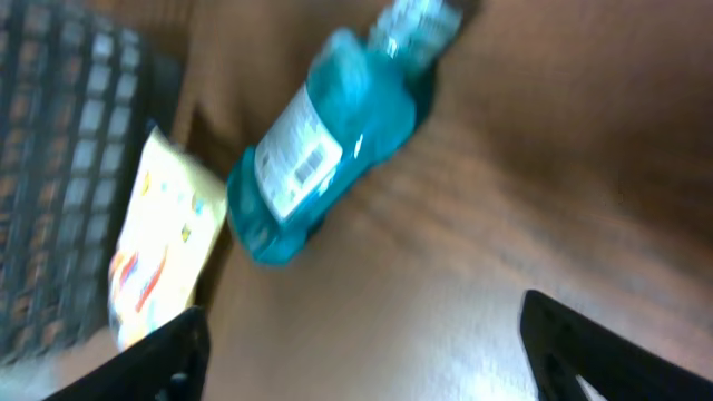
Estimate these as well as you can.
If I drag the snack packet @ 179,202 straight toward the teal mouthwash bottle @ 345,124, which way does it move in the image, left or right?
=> right
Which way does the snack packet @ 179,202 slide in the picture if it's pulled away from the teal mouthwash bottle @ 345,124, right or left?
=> left
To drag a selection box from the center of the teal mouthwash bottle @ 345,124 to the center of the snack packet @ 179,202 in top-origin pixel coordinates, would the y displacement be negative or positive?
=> positive
